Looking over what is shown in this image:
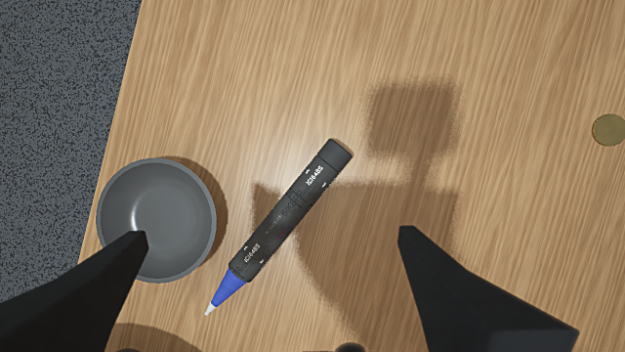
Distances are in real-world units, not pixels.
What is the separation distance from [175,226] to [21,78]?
0.492 ft

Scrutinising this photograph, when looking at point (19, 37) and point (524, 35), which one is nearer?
point (524, 35)

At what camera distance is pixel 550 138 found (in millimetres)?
219

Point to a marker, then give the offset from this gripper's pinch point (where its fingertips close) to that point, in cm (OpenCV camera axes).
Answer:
[282,220], offset (-0.5, 0.6, 9.4)

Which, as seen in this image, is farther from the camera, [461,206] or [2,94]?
[2,94]

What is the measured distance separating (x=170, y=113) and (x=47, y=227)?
4.67 inches

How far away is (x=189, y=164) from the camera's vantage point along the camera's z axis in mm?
238

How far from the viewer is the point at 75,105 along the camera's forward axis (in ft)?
0.80

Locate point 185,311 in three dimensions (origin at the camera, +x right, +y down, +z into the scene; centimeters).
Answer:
(-8.6, 9.1, 24.1)

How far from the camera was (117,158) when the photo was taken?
242 mm

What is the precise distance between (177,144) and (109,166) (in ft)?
0.16

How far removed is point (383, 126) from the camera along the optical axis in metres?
0.23

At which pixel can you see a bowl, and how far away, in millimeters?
(162,214), 236 millimeters

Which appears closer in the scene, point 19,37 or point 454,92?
point 454,92

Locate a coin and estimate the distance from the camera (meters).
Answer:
(608,130), 0.214 meters

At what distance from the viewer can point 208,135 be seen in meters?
0.24

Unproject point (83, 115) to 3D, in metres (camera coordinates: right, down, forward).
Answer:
(-0.157, -0.041, 0.245)

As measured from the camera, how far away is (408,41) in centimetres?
22.4

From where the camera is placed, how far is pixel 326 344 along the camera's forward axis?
233 mm

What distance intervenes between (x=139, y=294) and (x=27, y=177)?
113 mm
